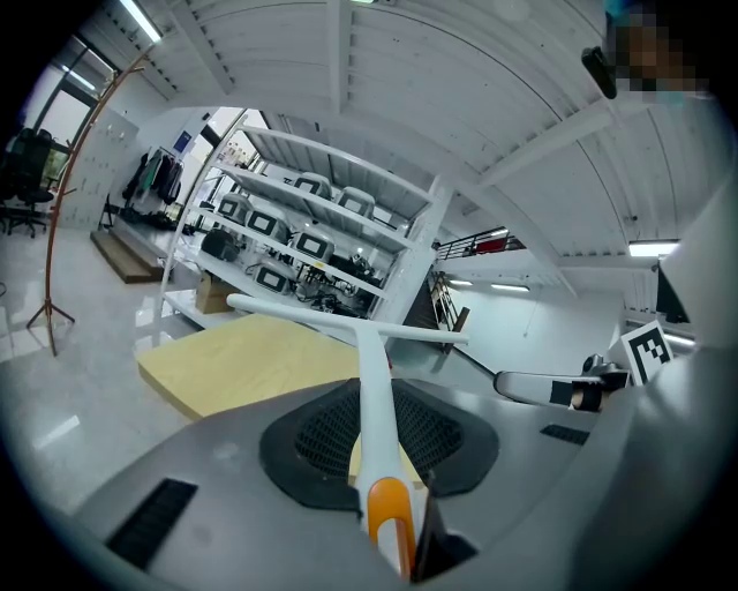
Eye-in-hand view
How far off is the shelving at pixel x=313, y=232 from whoever took this picture?
Options: 4.3 feet | 7.5 feet | 2.5 feet | 12.9 feet
4.3 feet

Can you tell me which is farther away, the point at x=225, y=390 or the point at x=468, y=259?
Options: the point at x=225, y=390 | the point at x=468, y=259
the point at x=468, y=259

camera to the point at x=389, y=133 longer than camera to the point at x=226, y=290?
Options: Yes | No
Yes

What distance is the point at x=512, y=315 from the camera at?
Options: 6.8 feet | 3.4 feet | 13.6 feet | 1.7 feet
13.6 feet

Pick the nearer of the point at x=507, y=326 and the point at x=492, y=181.
Options: the point at x=492, y=181 | the point at x=507, y=326
the point at x=492, y=181

In the actual world, the point at x=468, y=259 is how far from the shelving at pixel x=313, y=232?
Options: 36.9 feet | 16.9 feet
16.9 feet

How far do you reckon the point at x=492, y=181 is from the point at x=512, y=315?
Options: 13.3 feet | 6.2 feet
13.3 feet

